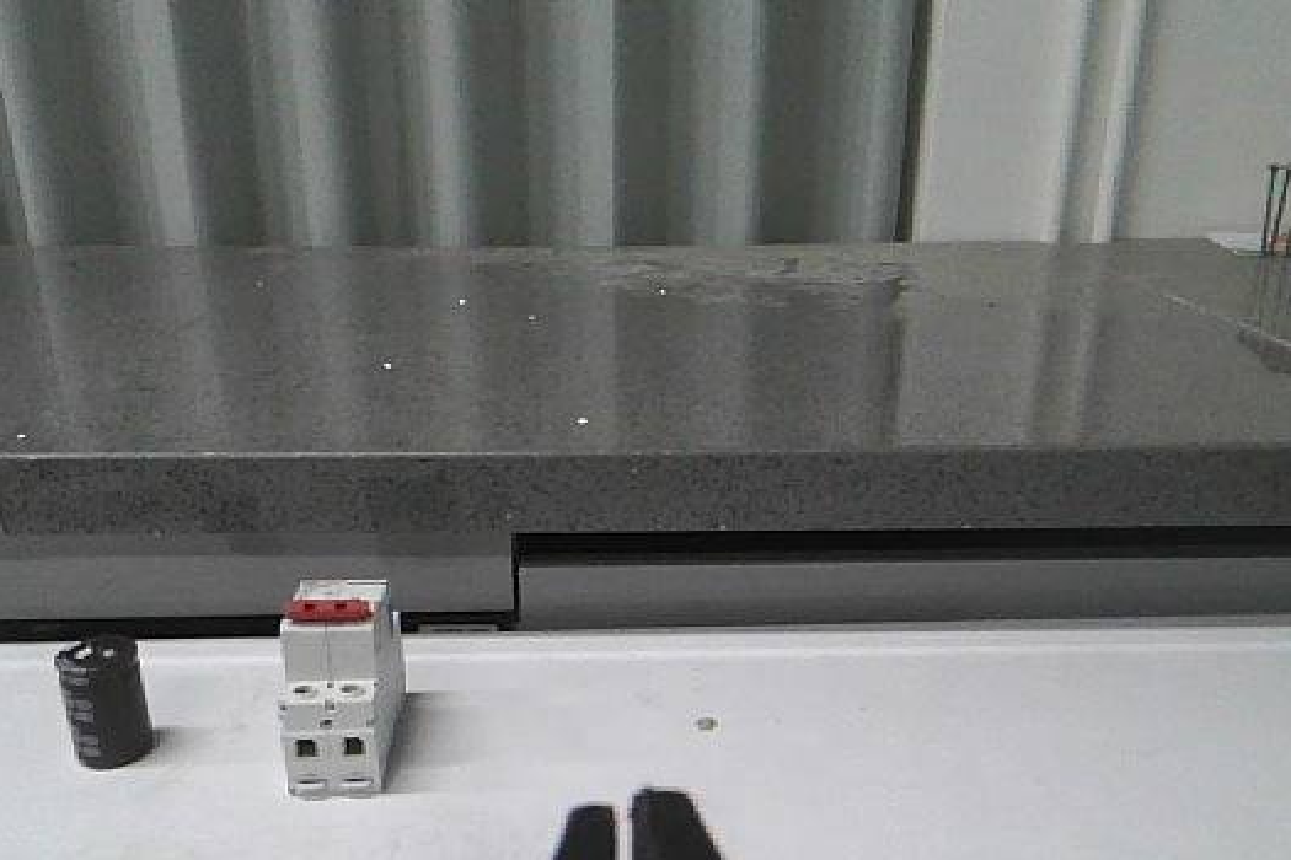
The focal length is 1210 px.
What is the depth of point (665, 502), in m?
0.56
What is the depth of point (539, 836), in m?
0.44
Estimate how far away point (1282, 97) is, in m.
1.03
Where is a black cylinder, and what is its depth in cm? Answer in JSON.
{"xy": [99, 669], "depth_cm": 45.7}
